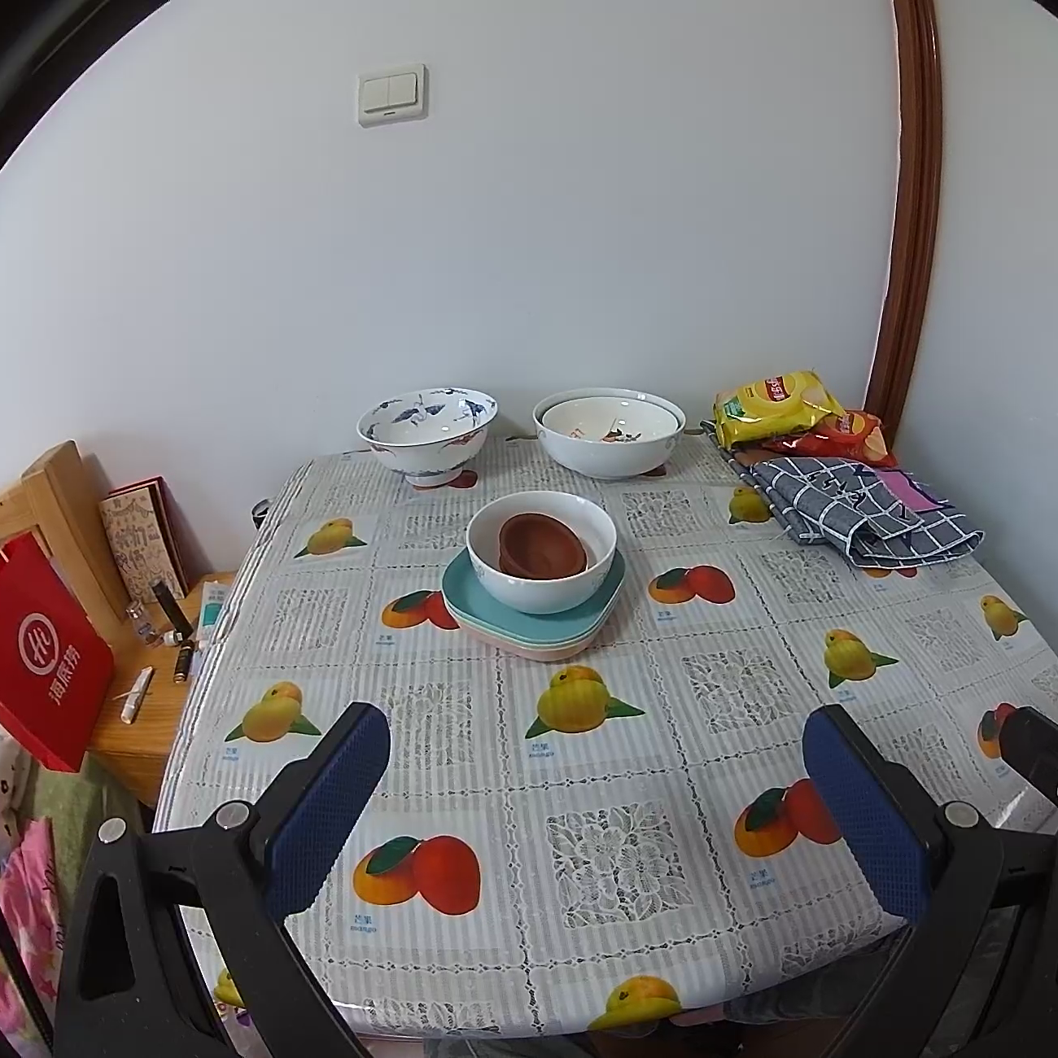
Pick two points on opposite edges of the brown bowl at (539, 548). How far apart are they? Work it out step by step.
Actual size ≈ 7.1 cm
Edges: (499, 546), (583, 546)
Apparent size = 583 - 499 = 84 px
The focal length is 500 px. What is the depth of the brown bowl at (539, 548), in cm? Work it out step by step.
Depth = focal length · actual size / apparent size = 500 · 7.1 / 84 = 42.3 cm
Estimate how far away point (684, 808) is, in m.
0.30
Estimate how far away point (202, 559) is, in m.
0.71
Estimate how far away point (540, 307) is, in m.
0.62
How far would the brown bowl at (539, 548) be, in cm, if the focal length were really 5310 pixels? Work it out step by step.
Depth = focal length · actual size / apparent size = 5310 · 7.1 / 84 = 448.8 cm
